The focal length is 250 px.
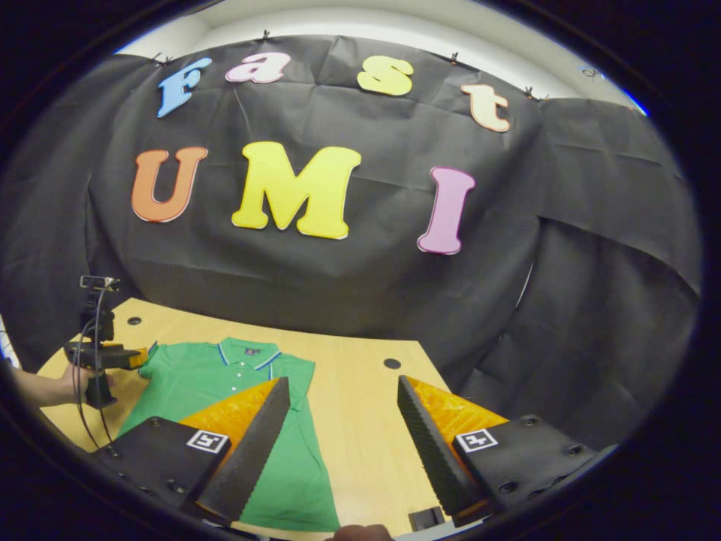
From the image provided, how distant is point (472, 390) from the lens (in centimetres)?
89.0

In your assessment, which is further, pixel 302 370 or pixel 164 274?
pixel 164 274

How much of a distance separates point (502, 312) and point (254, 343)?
0.88 metres

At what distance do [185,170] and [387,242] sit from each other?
2.302 ft

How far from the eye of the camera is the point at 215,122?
1.761 ft

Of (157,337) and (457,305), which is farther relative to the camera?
(457,305)

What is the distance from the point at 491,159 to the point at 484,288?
520 mm

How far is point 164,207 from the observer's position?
562 mm

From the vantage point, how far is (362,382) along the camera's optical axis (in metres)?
0.56

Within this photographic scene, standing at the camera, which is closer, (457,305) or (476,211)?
(476,211)

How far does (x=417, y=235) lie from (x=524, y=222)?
443mm

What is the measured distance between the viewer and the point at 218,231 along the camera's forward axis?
2.090 feet

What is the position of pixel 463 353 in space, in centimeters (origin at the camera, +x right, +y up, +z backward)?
(43.0, -37.9, -87.2)

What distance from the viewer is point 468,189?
2.233 ft

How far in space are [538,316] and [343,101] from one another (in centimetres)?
108.0

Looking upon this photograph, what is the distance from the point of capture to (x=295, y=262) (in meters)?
0.69

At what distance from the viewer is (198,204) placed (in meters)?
0.60

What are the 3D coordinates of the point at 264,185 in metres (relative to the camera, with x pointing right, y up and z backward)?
(-0.276, 0.288, -0.629)

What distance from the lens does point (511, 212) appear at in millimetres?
711

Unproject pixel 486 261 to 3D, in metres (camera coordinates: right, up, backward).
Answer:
(0.440, 0.037, -0.761)

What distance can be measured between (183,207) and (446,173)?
2.744 feet
